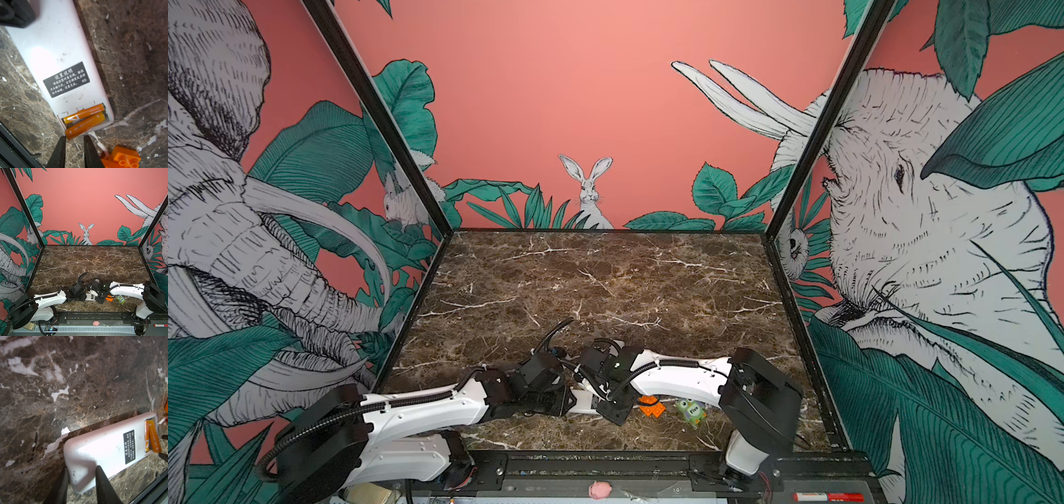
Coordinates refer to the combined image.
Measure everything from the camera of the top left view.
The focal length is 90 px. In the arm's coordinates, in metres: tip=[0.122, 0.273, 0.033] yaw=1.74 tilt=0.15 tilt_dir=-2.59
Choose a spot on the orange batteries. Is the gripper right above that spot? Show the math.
Orange batteries: at (84, 114)
Where the gripper would land: (73, 141)
Offset right in the image: about 0.011 m
Offset up in the image: about 0.027 m
Image right, in the arm's axes = (cos(yaw), sin(yaw)) = (cos(1.74), sin(1.74)) = (-0.168, 0.986)
Image up, in the arm's axes = (-sin(yaw), cos(yaw)) = (-0.986, -0.168)
Move = offset right * image right + offset up * image up = 0.011 * (-0.168, 0.986) + 0.027 * (-0.986, -0.168) = (-0.028, 0.006) m
New position = tip + move = (0.122, 0.273) + (-0.028, 0.006) = (0.094, 0.279) m
Distance to move = sqrt((-0.028)^2 + 0.006^2) = 0.029 m
Lined up (within 0.02 m)? 0.029 >= 0.02, so no
